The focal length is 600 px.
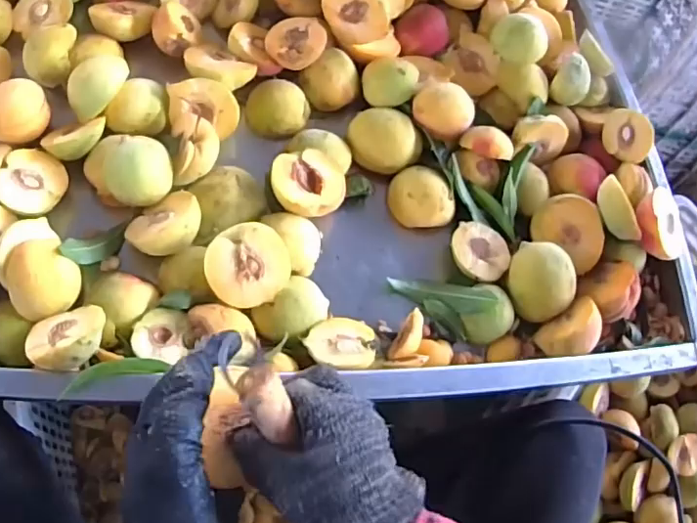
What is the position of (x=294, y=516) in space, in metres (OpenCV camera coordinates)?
(-0.024, 0.134, 0.298)

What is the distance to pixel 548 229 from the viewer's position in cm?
54.0

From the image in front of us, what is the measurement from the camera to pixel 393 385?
427mm

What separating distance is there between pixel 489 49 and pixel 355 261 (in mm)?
273

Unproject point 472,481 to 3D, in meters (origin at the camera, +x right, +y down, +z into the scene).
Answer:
(0.117, 0.191, 0.504)

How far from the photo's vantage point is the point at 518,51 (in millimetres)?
579

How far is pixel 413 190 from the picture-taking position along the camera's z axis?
53.1 cm

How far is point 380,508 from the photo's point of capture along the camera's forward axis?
11.66 inches

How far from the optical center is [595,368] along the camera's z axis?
1.555ft

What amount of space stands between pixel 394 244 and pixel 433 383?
146mm

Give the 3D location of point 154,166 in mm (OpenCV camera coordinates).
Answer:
(-153, -76, 459)

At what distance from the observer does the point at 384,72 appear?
555 mm

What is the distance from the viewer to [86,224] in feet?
1.64

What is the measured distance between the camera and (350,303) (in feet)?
1.67
